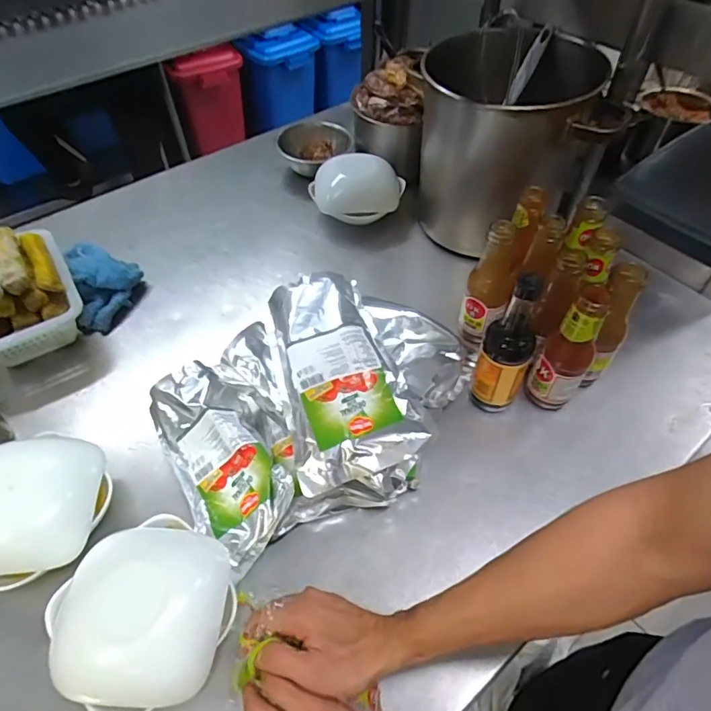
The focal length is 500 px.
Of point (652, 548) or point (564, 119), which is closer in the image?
point (652, 548)

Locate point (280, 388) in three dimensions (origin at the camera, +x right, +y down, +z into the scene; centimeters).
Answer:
(-8.5, 3.8, 56.6)

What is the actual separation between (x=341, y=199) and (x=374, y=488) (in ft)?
1.72

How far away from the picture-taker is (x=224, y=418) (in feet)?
1.90

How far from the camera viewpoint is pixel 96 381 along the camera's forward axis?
2.296ft

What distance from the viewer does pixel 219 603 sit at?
474 millimetres

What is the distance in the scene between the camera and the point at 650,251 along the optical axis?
0.82m

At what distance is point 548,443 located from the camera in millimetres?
628

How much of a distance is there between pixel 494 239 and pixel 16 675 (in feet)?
2.20

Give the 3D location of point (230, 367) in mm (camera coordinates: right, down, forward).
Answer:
(-147, 15, 585)

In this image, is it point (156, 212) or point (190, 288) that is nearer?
point (190, 288)

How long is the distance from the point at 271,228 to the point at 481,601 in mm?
710

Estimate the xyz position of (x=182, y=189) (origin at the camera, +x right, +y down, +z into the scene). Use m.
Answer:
(-0.329, -0.316, 0.945)

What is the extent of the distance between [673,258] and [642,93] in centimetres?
53.1

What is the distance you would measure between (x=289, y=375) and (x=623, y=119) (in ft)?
1.84

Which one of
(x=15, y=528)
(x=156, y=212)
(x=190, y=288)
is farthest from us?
(x=156, y=212)

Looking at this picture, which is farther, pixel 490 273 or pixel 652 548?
pixel 490 273

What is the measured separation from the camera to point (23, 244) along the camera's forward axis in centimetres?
72.9

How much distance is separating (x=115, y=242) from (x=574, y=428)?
31.06 inches

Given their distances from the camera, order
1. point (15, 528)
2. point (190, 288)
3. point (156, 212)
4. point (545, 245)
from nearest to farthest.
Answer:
point (15, 528) → point (545, 245) → point (190, 288) → point (156, 212)

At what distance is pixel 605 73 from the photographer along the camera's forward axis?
808mm

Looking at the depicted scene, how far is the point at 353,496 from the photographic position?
1.825 ft

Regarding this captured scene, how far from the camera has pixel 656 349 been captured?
0.73 meters
